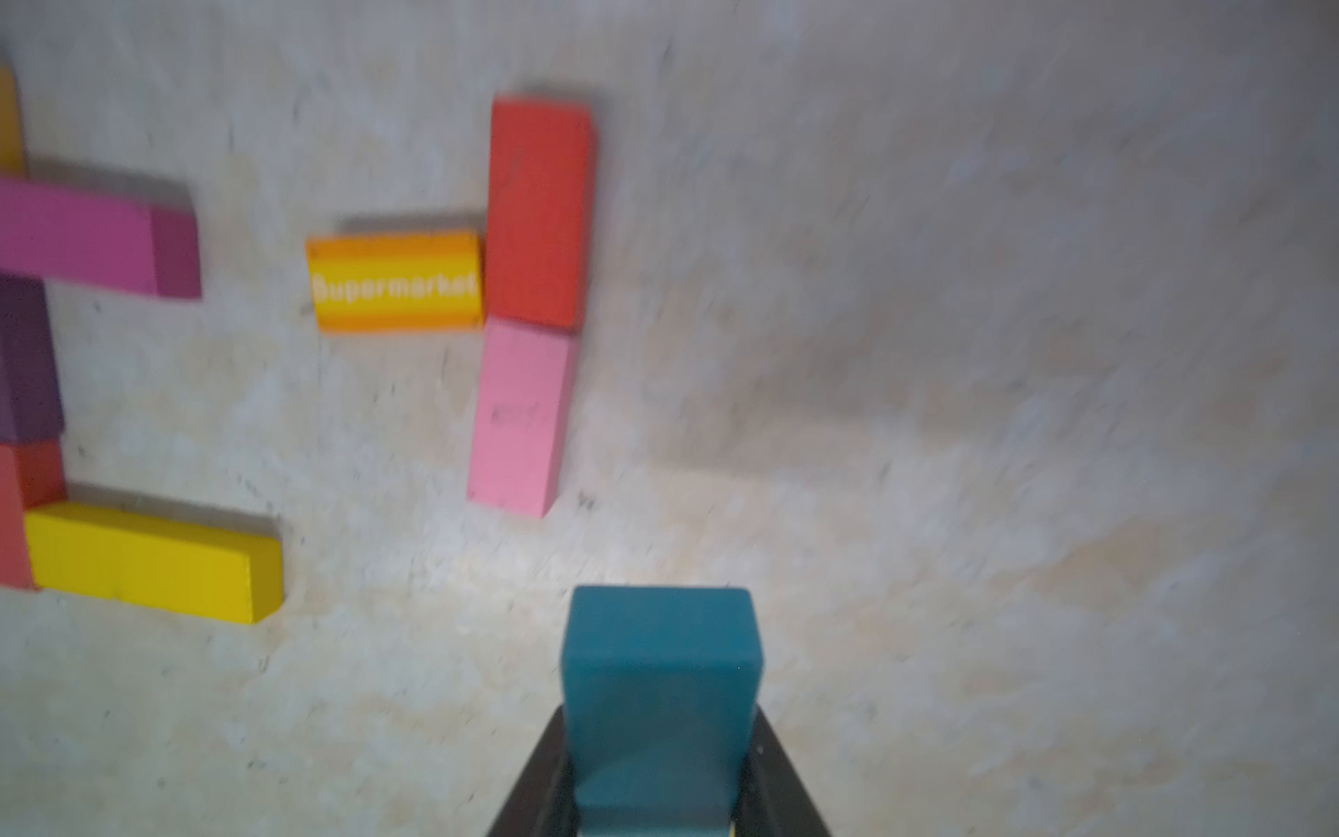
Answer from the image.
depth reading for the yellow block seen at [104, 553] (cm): 17.7
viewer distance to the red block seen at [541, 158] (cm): 13.7
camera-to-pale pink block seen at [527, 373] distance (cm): 15.3
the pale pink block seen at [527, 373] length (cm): 5.9
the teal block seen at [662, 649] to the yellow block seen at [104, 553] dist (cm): 23.7
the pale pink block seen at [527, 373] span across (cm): 3.0
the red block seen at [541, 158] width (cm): 3.1
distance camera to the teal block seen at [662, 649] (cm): 6.9
